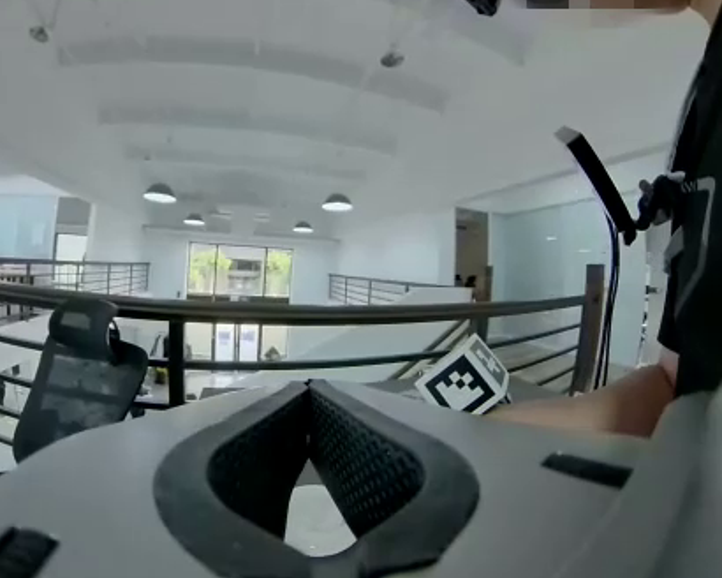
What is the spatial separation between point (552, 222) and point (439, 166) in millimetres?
2301

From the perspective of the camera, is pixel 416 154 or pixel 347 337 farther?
pixel 416 154

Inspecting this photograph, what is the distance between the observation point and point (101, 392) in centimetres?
51.0

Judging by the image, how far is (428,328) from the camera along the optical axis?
3.18 meters

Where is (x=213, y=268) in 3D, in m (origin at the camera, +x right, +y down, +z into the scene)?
(-4.073, -0.488, 6.669)

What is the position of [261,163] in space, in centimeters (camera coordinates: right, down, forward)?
(-208.1, -269.4, 499.5)

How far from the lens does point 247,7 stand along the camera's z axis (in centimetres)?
166.8

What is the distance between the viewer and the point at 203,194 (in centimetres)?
583.0

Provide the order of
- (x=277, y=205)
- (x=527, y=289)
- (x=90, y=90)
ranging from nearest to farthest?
1. (x=90, y=90)
2. (x=527, y=289)
3. (x=277, y=205)

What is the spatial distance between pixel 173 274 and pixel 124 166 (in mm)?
3190

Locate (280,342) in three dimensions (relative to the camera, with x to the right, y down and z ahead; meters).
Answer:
(-2.843, 2.006, 9.353)

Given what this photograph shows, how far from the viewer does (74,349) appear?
535mm

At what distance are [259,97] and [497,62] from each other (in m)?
3.44

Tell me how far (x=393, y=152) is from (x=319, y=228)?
337.7 cm

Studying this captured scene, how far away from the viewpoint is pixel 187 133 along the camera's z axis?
376.7 cm

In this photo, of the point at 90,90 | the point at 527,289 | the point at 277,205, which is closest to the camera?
the point at 90,90

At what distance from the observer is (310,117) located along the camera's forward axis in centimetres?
392.9

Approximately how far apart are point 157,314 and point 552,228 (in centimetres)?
552.0

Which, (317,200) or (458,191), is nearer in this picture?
(458,191)

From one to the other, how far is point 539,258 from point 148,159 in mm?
7937

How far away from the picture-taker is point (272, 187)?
6254mm

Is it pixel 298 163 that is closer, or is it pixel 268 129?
pixel 268 129

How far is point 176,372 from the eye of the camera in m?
0.82
